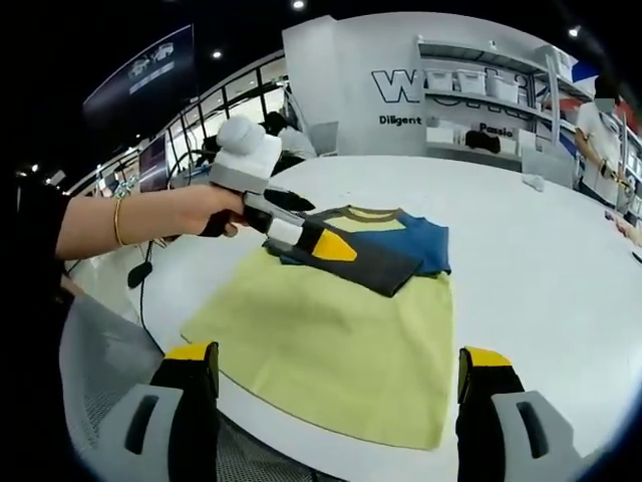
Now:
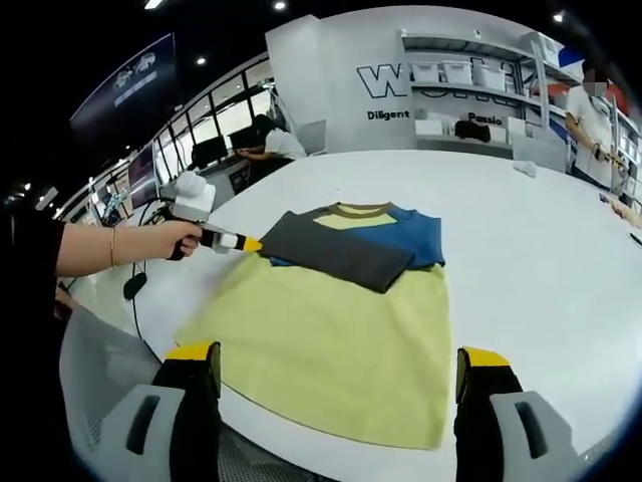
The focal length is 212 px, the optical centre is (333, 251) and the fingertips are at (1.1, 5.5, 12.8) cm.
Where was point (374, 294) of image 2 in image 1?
[382, 298]
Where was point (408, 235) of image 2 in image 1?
[417, 242]
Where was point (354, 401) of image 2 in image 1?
[358, 400]
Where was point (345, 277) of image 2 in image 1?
[354, 279]
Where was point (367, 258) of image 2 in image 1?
[376, 262]
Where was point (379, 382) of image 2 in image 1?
[383, 383]
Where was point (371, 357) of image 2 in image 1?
[376, 359]
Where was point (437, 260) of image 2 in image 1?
[444, 268]
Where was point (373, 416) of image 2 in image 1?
[376, 415]
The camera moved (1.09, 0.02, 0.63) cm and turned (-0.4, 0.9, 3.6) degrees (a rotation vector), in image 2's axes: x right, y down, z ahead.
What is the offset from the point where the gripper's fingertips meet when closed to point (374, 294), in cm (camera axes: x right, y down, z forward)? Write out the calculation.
Same point in image 1: (382, 298)
Lens distortion: small
Without the rotation = (382, 298) rotated by (0.4, -0.9, -3.6) degrees = (381, 293)
Parallax in x = 381 - 374 = 7 px, too small to triangulate
Depth by eye ~ 26.8 cm
Right of the camera ~ 5.4 cm
Down from the camera ~ 5.6 cm
Offset = (right, down, depth) - fingertips = (5.4, 5.6, 26.8) - (1.1, 5.5, 12.8) = (4.3, 0.1, 14.0) cm
Between the fingers? no
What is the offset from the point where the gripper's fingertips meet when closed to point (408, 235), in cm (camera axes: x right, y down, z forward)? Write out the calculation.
Same point in image 1: (417, 242)
Lens distortion: small
Without the rotation = (417, 242) rotated by (0.4, -0.9, -3.6) degrees = (412, 235)
Parallax in x = 412 - 408 = 4 px, too small to triangulate
Depth by eye ~ 34.9 cm
Right of the camera ~ 13.0 cm
Down from the camera ~ -2.8 cm
Offset = (right, down, depth) - fingertips = (13.0, -2.8, 34.9) - (1.1, 5.5, 12.8) = (11.9, -8.3, 22.1) cm
Between the fingers? no
